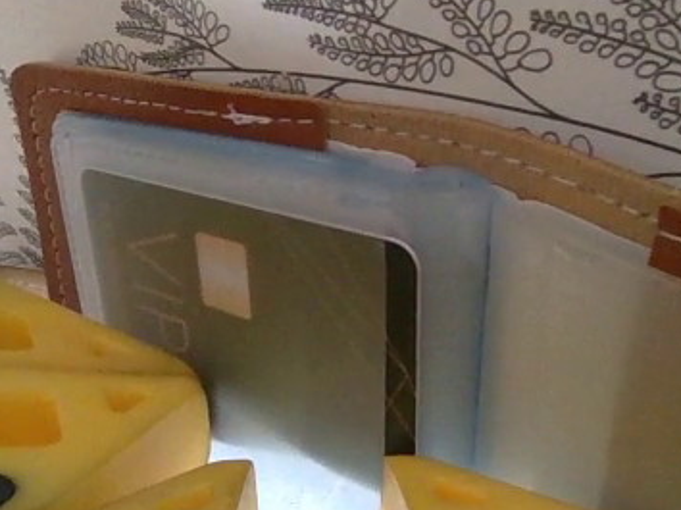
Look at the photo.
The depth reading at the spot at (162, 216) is 0.10 m.
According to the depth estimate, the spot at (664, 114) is 0.07 m from the camera.
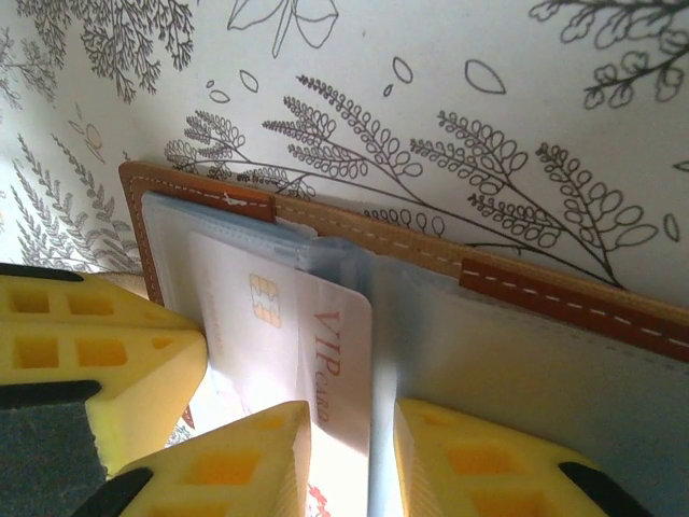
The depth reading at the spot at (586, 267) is 0.06 m.
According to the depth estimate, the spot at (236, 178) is 0.10 m from the camera.
